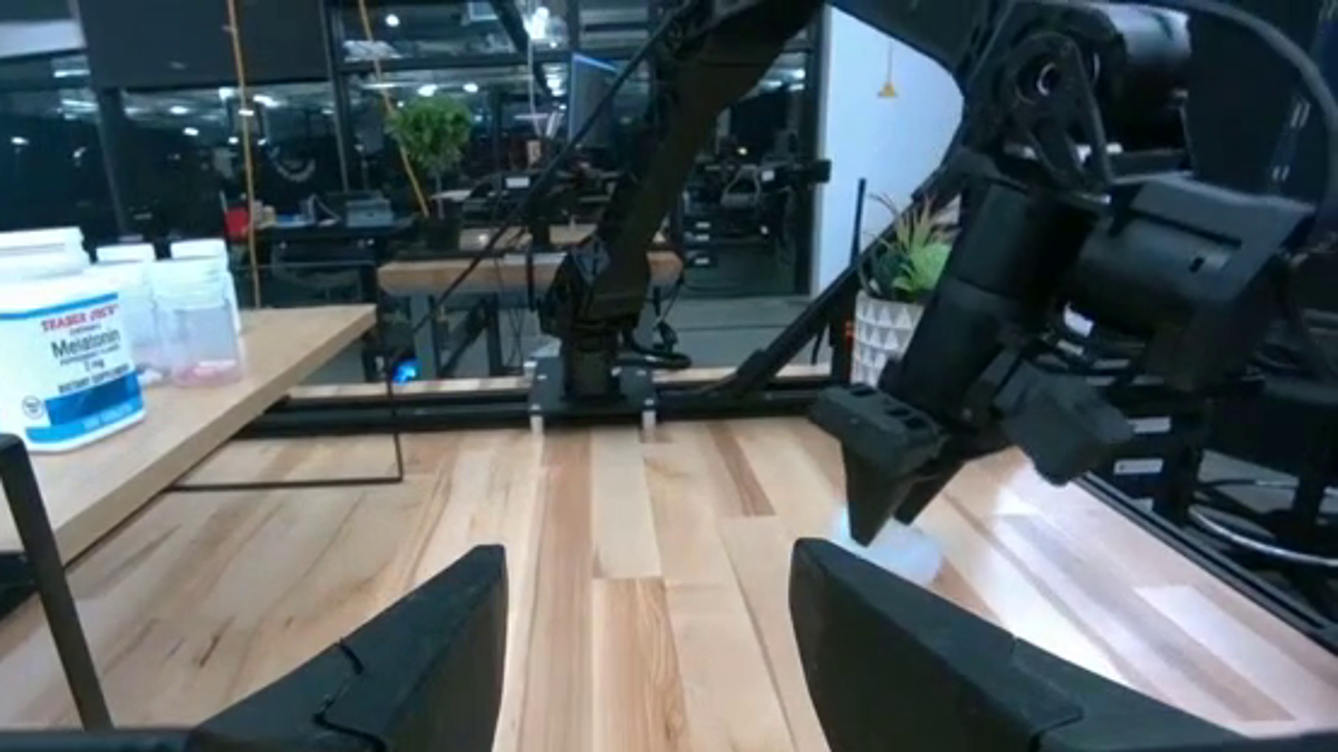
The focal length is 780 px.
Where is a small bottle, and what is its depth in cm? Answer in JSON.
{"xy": [198, 336], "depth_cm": 39.8}
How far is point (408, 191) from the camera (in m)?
3.018
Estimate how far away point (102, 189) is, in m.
3.209
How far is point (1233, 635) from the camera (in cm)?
39.8
